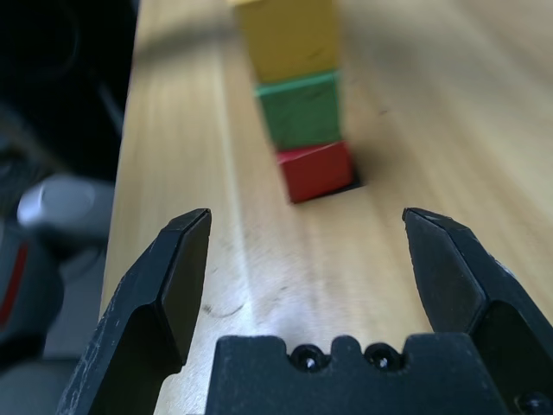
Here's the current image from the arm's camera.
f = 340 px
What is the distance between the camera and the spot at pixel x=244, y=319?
6.9 in
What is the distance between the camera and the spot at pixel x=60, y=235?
16.3 in
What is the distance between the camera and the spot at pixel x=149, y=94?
12.3 in
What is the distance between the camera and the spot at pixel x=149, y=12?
16.3 in
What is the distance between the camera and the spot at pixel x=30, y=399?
11.8 in
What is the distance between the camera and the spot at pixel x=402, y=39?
11.2 in
